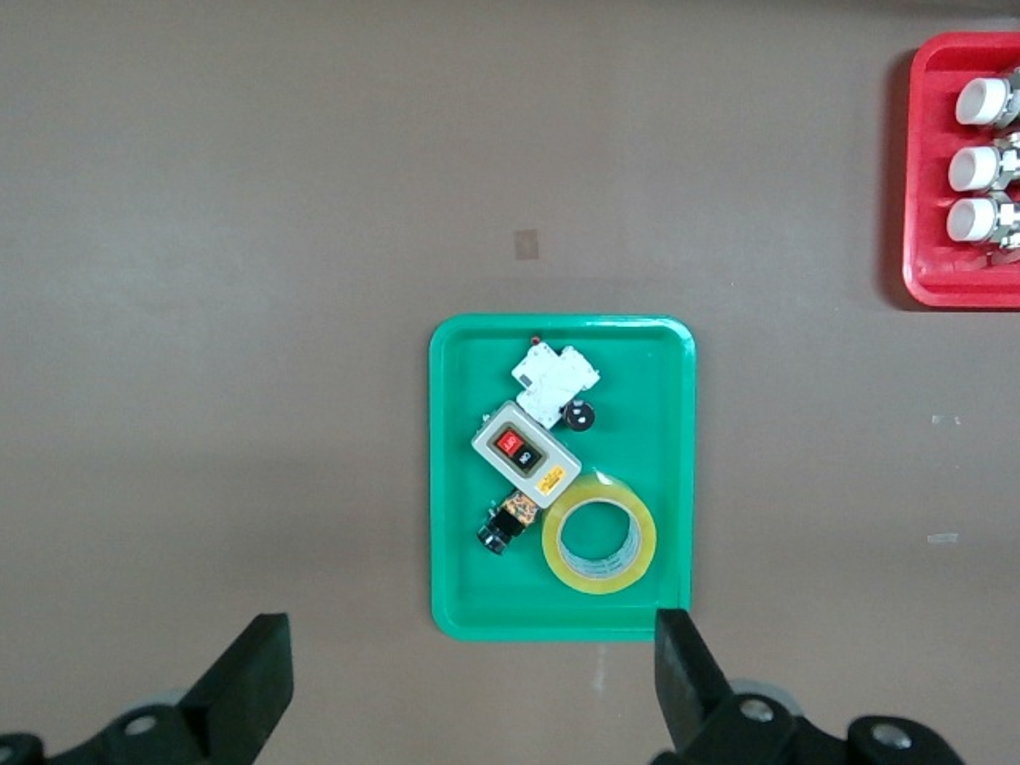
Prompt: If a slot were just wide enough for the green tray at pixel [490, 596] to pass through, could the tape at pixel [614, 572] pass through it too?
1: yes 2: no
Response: 1

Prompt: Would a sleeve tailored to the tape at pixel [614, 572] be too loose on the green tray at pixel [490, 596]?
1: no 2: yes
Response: 1

